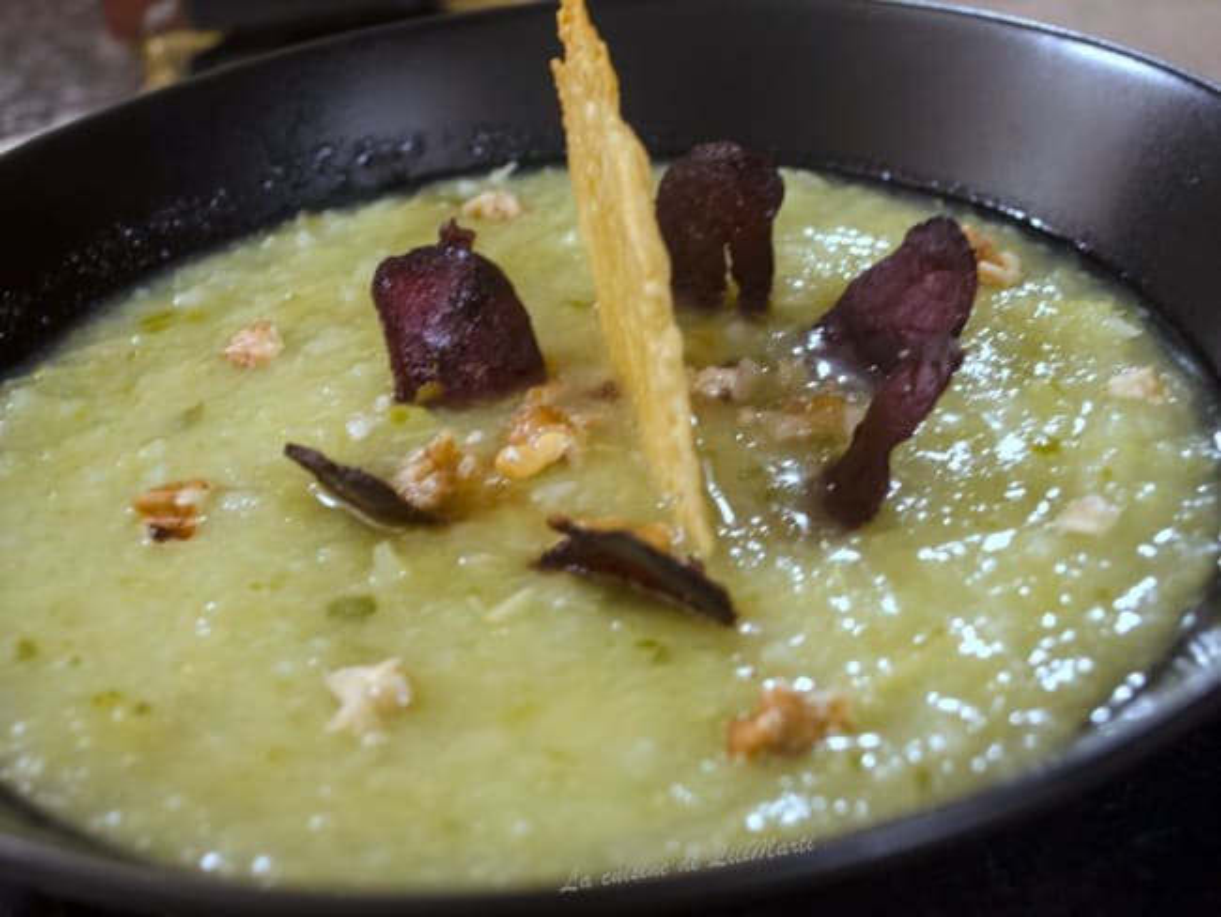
**I'd like the real length of the chopped walnut located at (x=786, y=722), please.**
1.5 centimeters

**I'd like the real length of the dark red cured meat slice located at (x=902, y=352), please.
a: 2.2 centimeters
b: 4.6 centimeters**
b

**Is the dark red cured meat slice located at (x=902, y=352)'s width under 1 centimeter?
a: No
b: Yes**
a

**Give me the depth of the chopped walnut located at (x=786, y=722).
a: 16.8 centimeters
b: 25.1 centimeters
c: 11.3 centimeters
d: 7.5 centimeters**
b

**Give me the depth of the dark red cured meat slice located at (x=902, y=352).
a: 31.2 centimeters
b: 60.5 centimeters**
a

